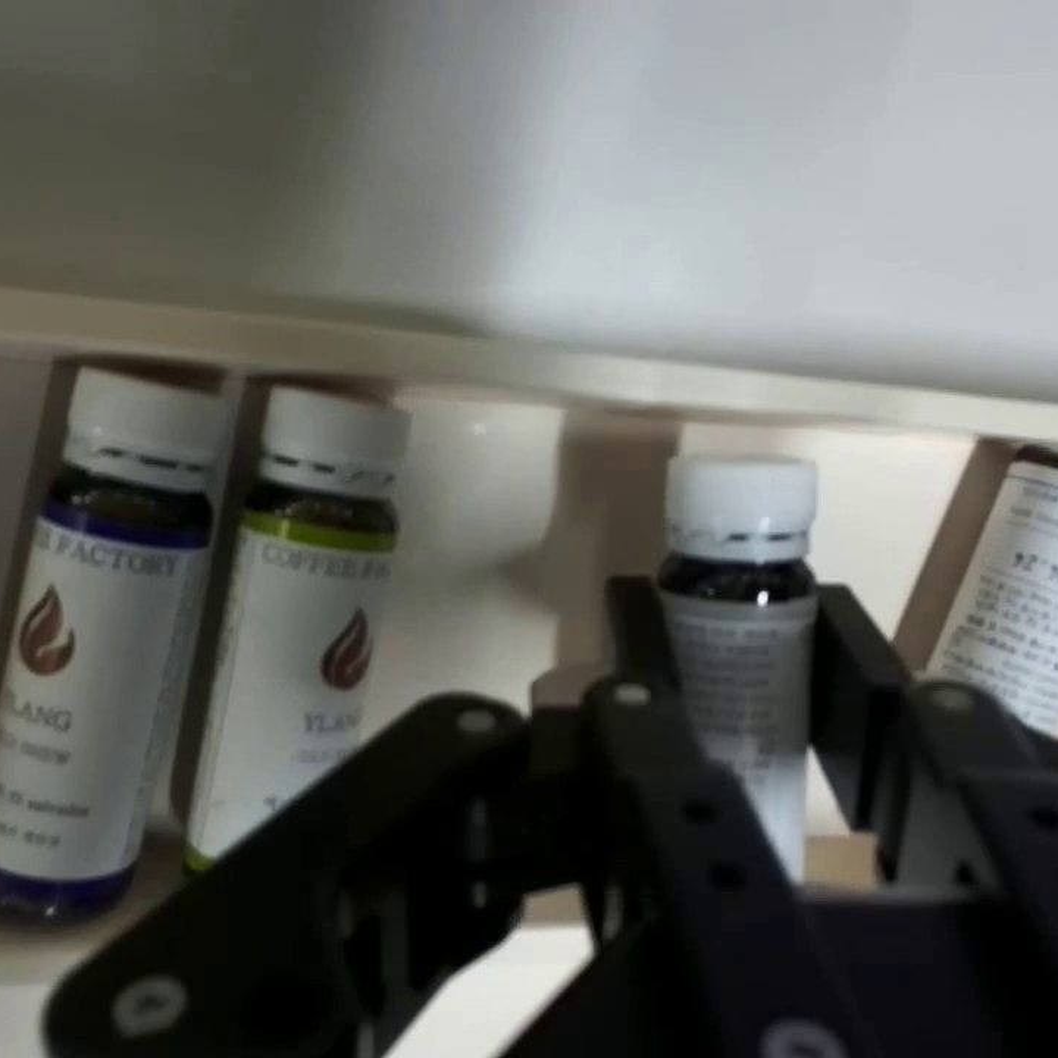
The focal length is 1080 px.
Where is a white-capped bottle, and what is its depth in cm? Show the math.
Location: (321, 516)
Endpoints: (223, 625), (372, 653)
Size in pixels = √((372 − 223)² + (653 − 625)²) = 152 px
Actual size ≈ 2.2 cm
Distance from the camera = focal length × actual size / size in pixels = 1080 × 2.2 / 152 = 15.6 cm
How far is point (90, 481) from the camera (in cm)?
14.6
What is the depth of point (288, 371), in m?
0.155
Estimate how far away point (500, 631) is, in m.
0.187
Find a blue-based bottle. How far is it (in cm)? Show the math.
Location: (105, 626)
Endpoints: (42, 918), (158, 384)
Size in pixels = √((158 − 42)² + (918 − 384)²) = 546 px
Actual size ≈ 7.8 cm
Distance from the camera = focal length × actual size / size in pixels = 1080 × 7.8 / 546 = 15.4 cm
